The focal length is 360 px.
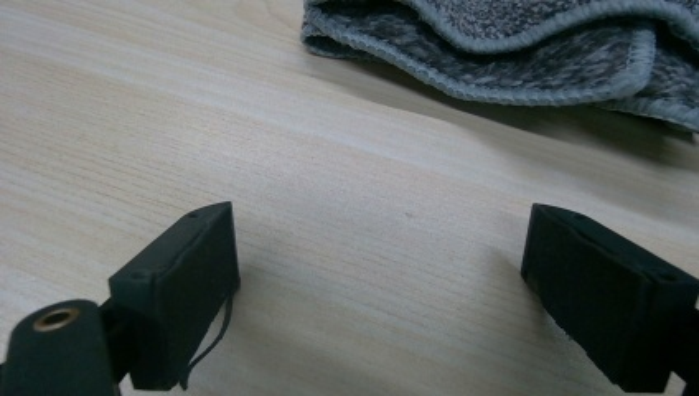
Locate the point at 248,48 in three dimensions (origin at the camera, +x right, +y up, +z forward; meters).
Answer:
(-0.042, 0.062, 0.149)

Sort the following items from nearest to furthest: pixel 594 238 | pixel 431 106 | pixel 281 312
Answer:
1. pixel 594 238
2. pixel 281 312
3. pixel 431 106

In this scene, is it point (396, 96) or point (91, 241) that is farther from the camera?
point (396, 96)

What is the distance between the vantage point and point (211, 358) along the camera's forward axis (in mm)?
93

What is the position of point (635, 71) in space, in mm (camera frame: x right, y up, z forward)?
(81, 36, 101)

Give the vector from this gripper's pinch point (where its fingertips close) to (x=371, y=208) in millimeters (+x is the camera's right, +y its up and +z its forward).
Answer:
(-2, 3, 2)

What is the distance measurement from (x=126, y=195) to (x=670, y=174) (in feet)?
0.60

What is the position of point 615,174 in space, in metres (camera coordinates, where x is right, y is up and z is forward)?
(0.091, 0.008, 0.121)

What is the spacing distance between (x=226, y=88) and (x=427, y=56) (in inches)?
3.02

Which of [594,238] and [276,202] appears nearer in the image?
[594,238]

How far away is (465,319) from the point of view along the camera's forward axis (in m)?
0.10

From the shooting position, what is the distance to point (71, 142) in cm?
12.6

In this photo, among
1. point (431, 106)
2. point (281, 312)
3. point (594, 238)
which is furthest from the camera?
point (431, 106)

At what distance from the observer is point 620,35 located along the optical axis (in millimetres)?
103

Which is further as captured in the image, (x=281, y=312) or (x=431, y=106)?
(x=431, y=106)

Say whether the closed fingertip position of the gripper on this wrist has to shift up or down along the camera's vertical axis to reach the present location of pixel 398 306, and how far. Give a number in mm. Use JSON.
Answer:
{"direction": "down", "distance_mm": 24}

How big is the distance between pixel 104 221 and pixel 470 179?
118 millimetres

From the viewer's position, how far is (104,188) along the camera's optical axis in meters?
0.12

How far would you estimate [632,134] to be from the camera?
12.9 centimetres

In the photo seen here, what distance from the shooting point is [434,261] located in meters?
0.11

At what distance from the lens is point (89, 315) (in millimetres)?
52

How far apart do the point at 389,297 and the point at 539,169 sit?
0.07 metres

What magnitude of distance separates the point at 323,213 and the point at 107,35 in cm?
12.8

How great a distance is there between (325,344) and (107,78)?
13.2 centimetres

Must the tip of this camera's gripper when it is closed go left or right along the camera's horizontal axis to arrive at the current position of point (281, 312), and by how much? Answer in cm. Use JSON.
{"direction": "left", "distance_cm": 2.7}

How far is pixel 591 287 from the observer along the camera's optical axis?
0.07 meters

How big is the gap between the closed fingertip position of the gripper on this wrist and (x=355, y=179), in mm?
16
